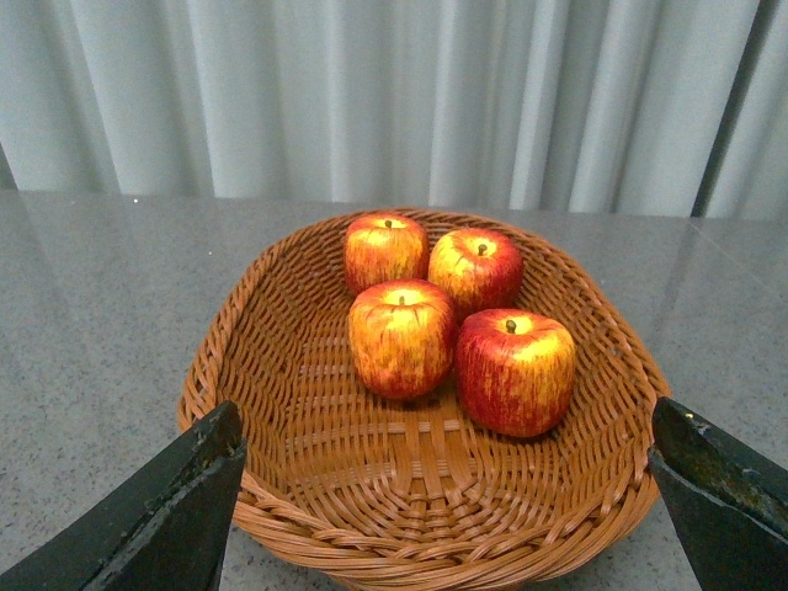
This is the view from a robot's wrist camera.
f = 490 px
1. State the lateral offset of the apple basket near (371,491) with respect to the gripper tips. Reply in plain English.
0.8 in left to line up with the apple basket near (371,491).
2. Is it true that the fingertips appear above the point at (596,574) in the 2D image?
Yes.
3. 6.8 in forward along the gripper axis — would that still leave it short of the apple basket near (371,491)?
no
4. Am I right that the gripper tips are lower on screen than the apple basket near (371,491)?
No.
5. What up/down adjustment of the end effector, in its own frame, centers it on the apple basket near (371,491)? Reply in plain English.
5.3 in down.
